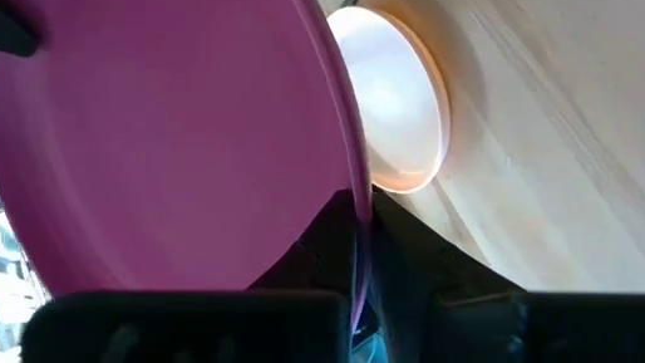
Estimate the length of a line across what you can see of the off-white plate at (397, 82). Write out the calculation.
Real size ≈ 16.4 cm
Edges: (374, 11), (423, 186)
Size in pixels = sqrt((423 - 374)^2 + (186 - 11)^2) = 182 px
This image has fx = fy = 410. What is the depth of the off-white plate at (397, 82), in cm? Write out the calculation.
Distance = focal length * real size / size in pixels = 410 * 16.4 / 182 = 36.9 cm
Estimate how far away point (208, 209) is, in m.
0.158
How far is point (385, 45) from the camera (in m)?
0.374
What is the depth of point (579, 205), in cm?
26.9
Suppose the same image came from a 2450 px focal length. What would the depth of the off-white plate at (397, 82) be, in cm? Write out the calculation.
Distance = focal length * real size / size in pixels = 2450 * 16.4 / 182 = 220.8 cm
